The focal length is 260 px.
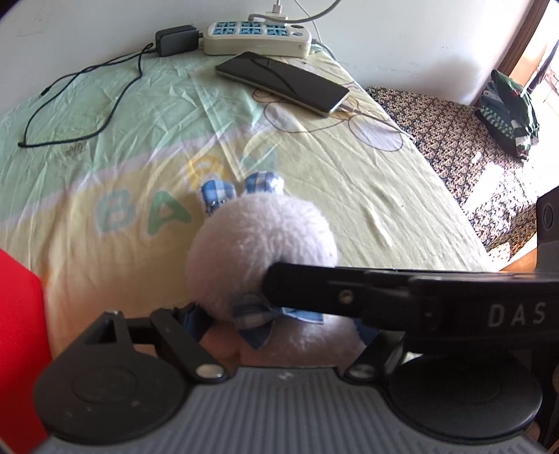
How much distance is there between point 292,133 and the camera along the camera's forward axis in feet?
0.811

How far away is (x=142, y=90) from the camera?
0.852 ft

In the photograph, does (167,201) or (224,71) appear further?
(224,71)

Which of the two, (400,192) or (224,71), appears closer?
(400,192)

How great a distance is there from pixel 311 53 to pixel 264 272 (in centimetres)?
40.3

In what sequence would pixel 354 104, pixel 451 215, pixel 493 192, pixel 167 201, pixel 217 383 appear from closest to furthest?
pixel 217 383, pixel 167 201, pixel 451 215, pixel 354 104, pixel 493 192

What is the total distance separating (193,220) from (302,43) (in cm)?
32.2

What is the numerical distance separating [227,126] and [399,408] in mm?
258

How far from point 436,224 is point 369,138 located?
11.9cm

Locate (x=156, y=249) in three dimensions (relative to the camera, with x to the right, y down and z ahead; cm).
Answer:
(-9.4, 1.2, 17.0)

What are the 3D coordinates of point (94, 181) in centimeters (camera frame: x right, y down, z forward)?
(-17.8, -4.6, 18.8)

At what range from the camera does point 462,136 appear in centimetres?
57.5

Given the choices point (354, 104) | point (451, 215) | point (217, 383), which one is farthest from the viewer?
point (354, 104)

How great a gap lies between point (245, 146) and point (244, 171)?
31 millimetres

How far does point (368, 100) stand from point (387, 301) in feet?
1.039

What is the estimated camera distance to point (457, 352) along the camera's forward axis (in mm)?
58

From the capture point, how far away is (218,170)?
212 mm

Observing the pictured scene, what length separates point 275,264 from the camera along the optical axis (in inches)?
4.26

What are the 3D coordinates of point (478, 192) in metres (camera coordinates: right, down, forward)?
(0.427, -0.087, 0.467)

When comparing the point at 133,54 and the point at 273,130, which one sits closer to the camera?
the point at 273,130

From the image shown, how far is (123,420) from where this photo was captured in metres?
0.035

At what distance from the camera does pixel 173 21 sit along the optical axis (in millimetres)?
308

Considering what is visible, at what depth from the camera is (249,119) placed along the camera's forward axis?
24.8cm
